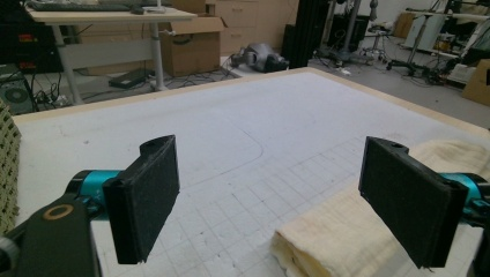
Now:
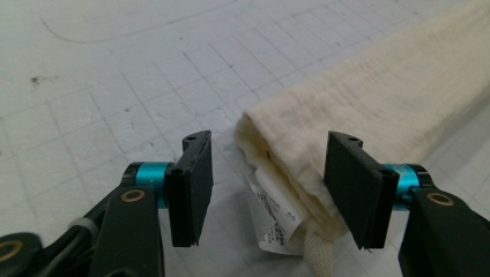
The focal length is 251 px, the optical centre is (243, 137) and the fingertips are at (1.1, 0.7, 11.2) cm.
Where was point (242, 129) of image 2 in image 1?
[275, 243]
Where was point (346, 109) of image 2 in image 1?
[339, 225]
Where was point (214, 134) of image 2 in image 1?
[257, 248]
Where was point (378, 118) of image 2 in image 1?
[361, 228]
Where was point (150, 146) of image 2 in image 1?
[218, 256]
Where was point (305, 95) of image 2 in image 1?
[311, 218]
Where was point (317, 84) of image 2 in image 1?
[318, 211]
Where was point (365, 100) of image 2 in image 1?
[351, 219]
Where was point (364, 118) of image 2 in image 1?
[351, 229]
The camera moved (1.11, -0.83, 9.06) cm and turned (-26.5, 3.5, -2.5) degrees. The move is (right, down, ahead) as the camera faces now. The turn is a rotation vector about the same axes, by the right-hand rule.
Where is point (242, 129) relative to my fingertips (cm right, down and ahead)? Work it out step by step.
Same point in image 1: (275, 243)
Lens distortion: small
Without the rotation = (275, 243) rotated by (26.5, -3.5, 2.5) degrees = (256, 122)
Shift in x = 256 - 242 = 14 px
Pixels from centre = 256 - 243 = 13 px
Depth = (focal length × move right - pixels from centre × move ahead) / shift = (251 × 1.11 - 13 × 9.06) / 14 = (278.61 - 117.78) / 14 = 160.83 / 14 = 11.5 cm
Right of the camera = (x - centre x) × depth / focal length = (242 - 243) × 11.5 / 251 = 0.0 cm
Down from the camera = (y - centre y) × depth / focal length = (129 - 137) × 11.5 / 251 = -0.4 cm
From the fingertips = (right, down, depth) - fingertips = (0.0, -0.4, 11.5) - (1.1, 0.7, 11.2) = (-1.1, -1.1, 0.3) cm
Between the fingers? maybe
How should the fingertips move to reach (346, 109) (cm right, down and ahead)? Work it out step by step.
Same point in image 1: (339, 225)
Lens distortion: small
Without the rotation = (339, 225) rotated by (26.5, -3.5, 2.5) degrees = (316, 108)
Shift in x = 316 - 346 = -30 px
Pixels from centre = 316 - 243 = 73 px
Depth = (focal length × move right - pixels from centre × move ahead) / shift = (251 × 1.11 - 73 × 9.06) / (-30) = (278.61 - 661.38) / (-30) = -382.77 / (-30) = 12.8 cm
Right of the camera = (x - centre x) × depth / focal length = (346 - 243) × 12.8 / 251 = 5.3 cm
Down from the camera = (y - centre y) × depth / focal length = (109 - 137) × 12.8 / 251 = -1.4 cm
From the fingertips = (right, down, depth) - fingertips = (5.3, -1.4, 12.8) - (1.1, 0.7, 11.2) = (4.2, -2.1, 1.6) cm
Between the fingers? no
